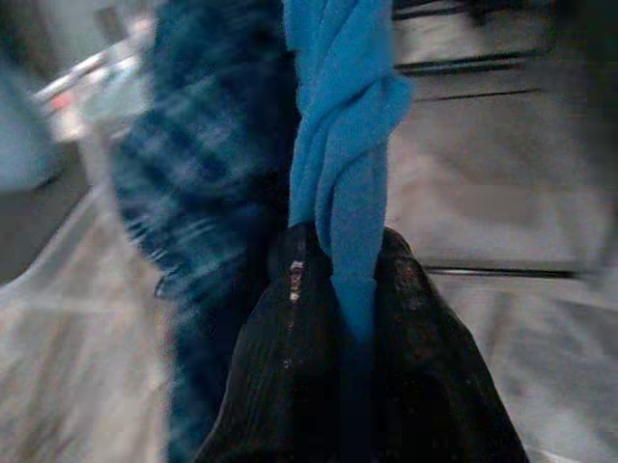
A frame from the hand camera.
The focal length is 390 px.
The distance from the camera to the plain bright blue cloth @ column 343, row 145 is 6.9 cm.
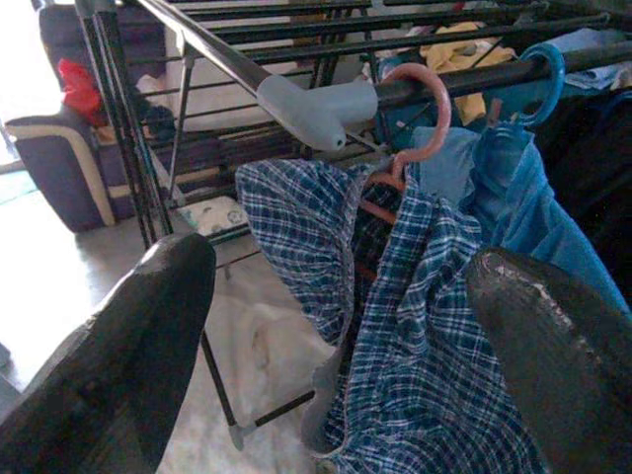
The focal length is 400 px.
The distance from the camera to point column 474, row 116 is 89.9 cm.
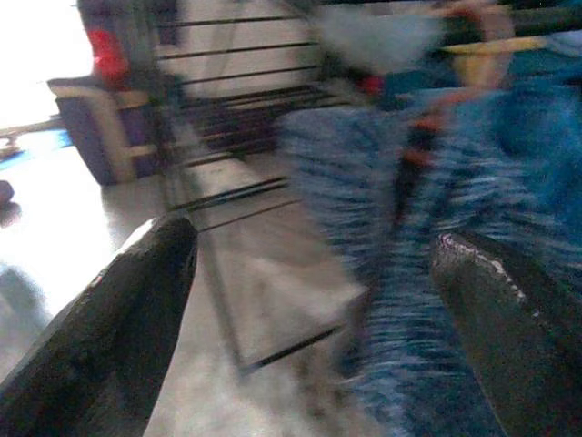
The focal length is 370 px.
The distance from the camera to point column 235, row 375 is 88.6 cm.
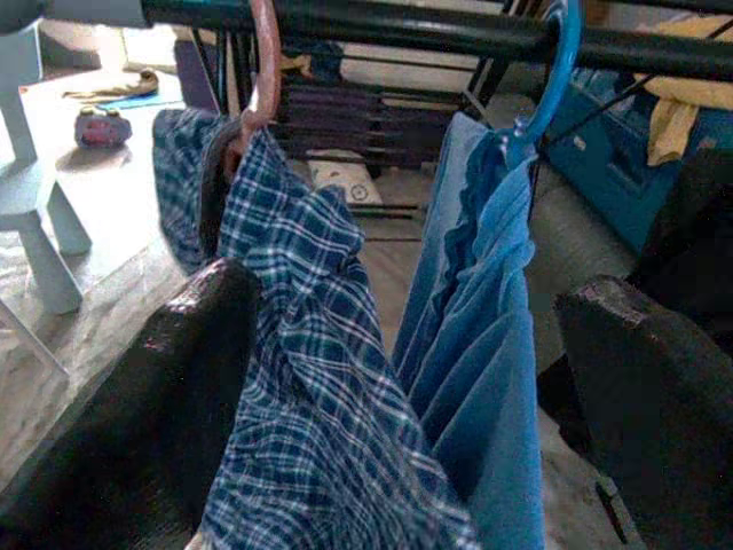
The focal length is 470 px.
The distance from the camera to the plain blue garment @ column 482, row 345 is 18.9 cm.
